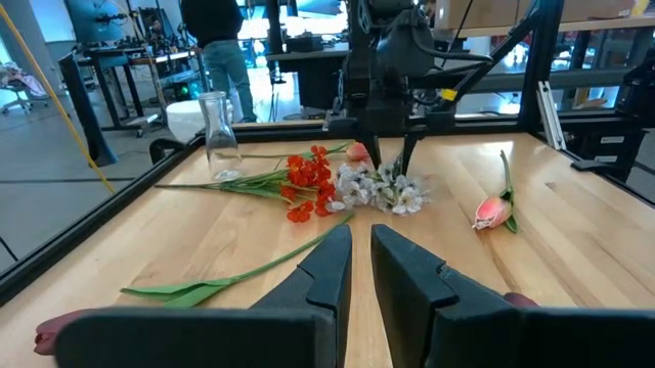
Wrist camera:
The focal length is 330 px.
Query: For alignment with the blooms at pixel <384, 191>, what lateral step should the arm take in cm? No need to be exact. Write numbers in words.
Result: six centimetres to the right
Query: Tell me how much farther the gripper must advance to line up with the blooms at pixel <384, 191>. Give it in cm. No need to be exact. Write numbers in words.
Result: thirty-three centimetres
